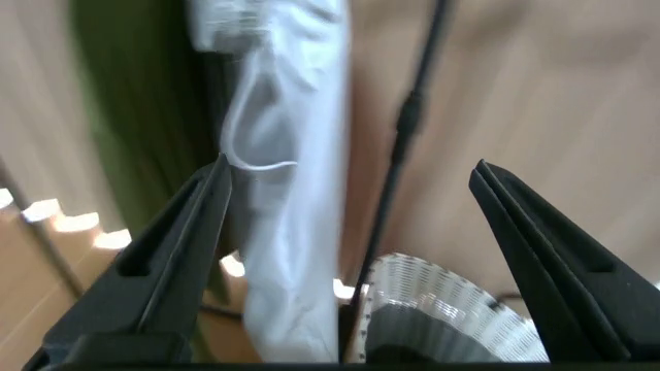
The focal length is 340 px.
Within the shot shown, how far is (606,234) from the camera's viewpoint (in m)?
0.845

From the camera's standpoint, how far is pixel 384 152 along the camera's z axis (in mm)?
734

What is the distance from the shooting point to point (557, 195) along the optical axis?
0.790 metres

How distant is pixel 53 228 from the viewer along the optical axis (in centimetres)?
106.5

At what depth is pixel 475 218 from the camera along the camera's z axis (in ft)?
2.867
